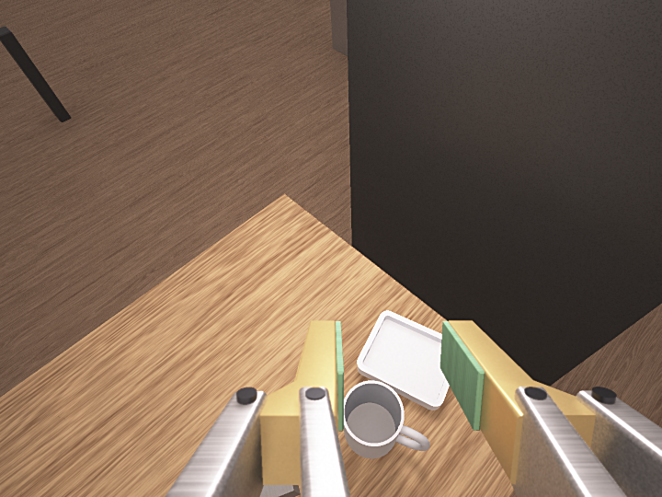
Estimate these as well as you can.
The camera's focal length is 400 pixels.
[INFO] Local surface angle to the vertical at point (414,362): 90 deg
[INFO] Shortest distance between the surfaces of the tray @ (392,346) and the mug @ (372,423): 2.3cm
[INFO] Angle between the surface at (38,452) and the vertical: 90 deg
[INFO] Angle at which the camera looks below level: 55 deg
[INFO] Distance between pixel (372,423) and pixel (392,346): 10.9cm
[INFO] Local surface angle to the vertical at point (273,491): 90 deg
